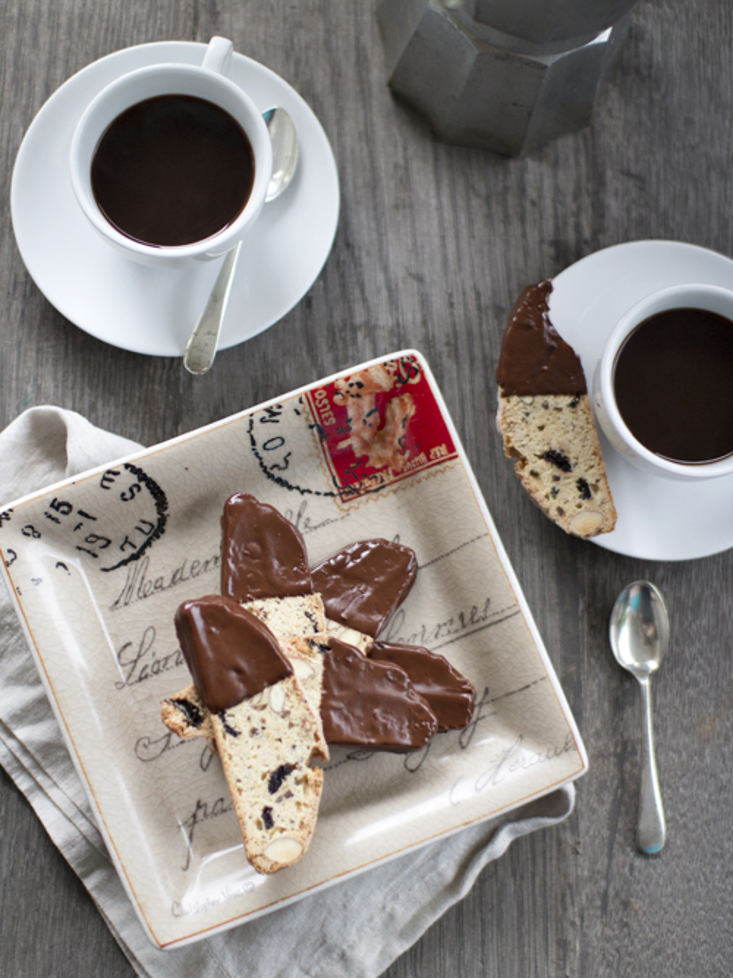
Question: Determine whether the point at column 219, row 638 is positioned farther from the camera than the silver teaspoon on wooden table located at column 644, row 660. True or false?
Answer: false

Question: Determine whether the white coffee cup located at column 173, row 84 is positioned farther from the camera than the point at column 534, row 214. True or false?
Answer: false

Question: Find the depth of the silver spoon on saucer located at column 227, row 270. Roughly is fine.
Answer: approximately 41 centimetres

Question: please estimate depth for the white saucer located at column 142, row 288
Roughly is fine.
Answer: approximately 41 centimetres

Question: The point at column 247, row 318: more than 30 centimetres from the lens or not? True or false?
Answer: true

